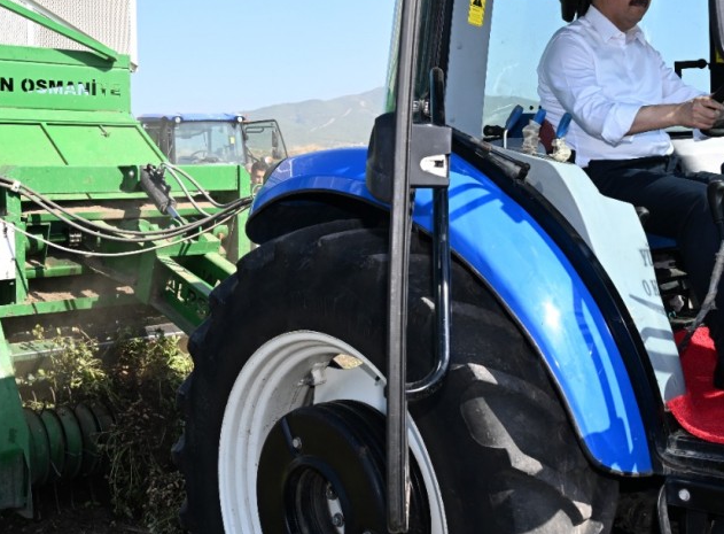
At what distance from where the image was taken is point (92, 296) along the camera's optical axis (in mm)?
5144

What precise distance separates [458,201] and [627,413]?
2.07 feet

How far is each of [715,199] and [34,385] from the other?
323 cm

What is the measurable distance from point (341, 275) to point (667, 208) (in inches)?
34.0

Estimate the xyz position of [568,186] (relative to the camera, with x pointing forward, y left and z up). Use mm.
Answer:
(2430, -493, 191)

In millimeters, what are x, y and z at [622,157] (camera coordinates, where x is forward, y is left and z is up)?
(2845, -732, 306)

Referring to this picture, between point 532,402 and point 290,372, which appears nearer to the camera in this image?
point 532,402

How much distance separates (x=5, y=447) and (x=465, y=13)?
2.62 meters

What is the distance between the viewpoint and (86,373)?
4726 mm

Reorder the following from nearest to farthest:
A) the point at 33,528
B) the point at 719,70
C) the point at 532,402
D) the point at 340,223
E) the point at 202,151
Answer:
the point at 532,402
the point at 340,223
the point at 719,70
the point at 33,528
the point at 202,151

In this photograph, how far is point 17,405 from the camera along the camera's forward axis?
426 cm

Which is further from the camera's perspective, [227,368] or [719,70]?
[719,70]

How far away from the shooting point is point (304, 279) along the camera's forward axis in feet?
8.64

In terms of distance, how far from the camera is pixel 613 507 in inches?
88.4

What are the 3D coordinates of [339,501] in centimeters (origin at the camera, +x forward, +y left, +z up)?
(263, 5, -58)

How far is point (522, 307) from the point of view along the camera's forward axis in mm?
2271

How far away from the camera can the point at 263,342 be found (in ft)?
9.25

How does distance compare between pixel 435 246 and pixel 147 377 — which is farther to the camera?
pixel 147 377

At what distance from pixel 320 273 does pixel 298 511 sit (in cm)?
67

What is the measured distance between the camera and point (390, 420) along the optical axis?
208 cm

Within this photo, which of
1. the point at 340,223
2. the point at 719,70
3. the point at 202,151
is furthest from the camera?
the point at 202,151

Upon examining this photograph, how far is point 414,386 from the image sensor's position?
223cm

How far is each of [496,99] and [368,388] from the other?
3.00 feet
